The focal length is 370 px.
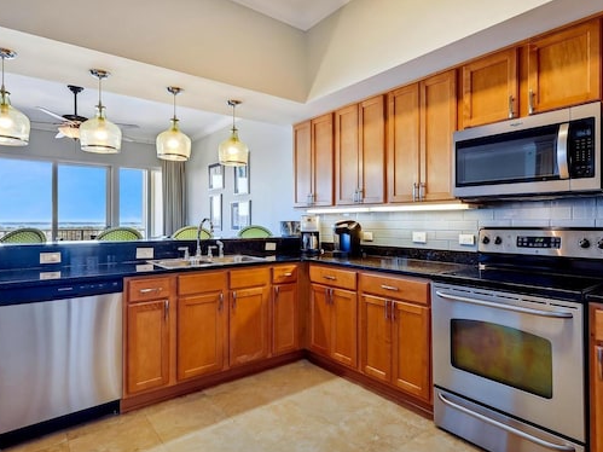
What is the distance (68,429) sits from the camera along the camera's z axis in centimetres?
231

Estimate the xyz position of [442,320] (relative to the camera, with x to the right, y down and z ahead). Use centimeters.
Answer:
(85, 57, 222)

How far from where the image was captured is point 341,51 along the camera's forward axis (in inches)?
118

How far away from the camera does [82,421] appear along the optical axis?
93.7 inches

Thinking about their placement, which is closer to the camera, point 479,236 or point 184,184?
point 479,236

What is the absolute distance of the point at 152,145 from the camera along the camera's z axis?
25.0 ft

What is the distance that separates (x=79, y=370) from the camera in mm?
2321

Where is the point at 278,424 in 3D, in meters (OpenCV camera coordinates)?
(-0.14, 1.24, 2.34)

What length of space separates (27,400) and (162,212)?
590 cm

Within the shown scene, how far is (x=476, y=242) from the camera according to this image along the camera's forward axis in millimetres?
2694

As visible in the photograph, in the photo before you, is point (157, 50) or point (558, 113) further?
point (157, 50)

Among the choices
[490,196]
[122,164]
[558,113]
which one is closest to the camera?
[558,113]

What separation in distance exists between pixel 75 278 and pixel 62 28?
1.48m

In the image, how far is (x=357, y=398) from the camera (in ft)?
8.77

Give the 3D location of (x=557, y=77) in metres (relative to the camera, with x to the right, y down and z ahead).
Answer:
(1.44, -0.83, 2.03)

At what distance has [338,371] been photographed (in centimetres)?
306

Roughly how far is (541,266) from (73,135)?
4760 millimetres

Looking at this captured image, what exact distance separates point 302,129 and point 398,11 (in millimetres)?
1568

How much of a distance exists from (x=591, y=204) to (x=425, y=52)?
1365 mm

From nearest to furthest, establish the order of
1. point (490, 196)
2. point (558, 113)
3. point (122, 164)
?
point (558, 113)
point (490, 196)
point (122, 164)

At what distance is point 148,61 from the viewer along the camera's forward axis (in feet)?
8.17

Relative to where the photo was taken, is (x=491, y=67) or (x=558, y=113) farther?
(x=491, y=67)

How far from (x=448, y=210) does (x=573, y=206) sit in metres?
0.84
